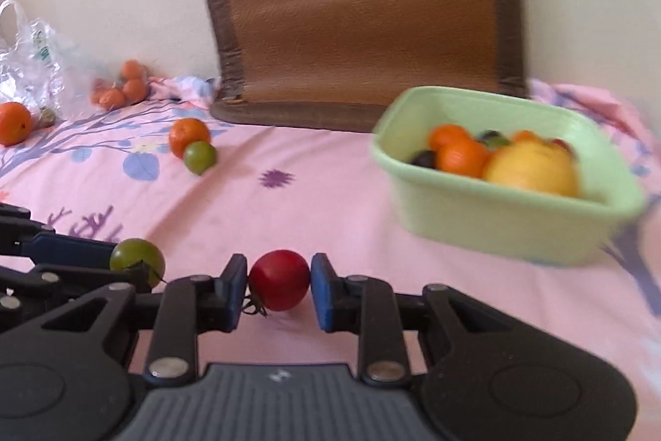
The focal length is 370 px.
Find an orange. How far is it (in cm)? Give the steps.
Position in the image: (188, 131)
Opposite edges: (169, 145), (205, 125)
Size in the image = √((205 − 169)² + (145 − 125)²) = 41 px
True size ≈ 3.8 cm
Depth = focal length × true size ÷ size in the image = 370 × 3.8 ÷ 41 = 34.3 cm
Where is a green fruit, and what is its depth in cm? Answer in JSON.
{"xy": [130, 251], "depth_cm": 15.7}
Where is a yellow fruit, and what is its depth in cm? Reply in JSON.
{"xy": [541, 167], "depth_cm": 16.3}
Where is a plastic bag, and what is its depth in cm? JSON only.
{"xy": [45, 73], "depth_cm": 50.7}
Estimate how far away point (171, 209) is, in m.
0.252
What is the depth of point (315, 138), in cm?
35.3
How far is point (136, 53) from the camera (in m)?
0.552
